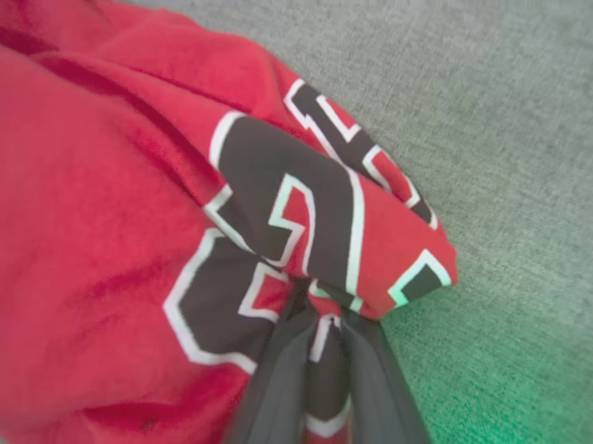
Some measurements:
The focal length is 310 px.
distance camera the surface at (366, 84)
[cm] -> 9 centimeters.
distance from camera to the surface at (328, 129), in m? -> 0.08 meters.
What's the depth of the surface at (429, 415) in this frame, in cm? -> 8 centimeters.
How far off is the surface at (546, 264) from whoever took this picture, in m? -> 0.08 meters.
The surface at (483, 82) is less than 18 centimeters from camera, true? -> Yes.
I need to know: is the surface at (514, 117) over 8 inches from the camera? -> No.
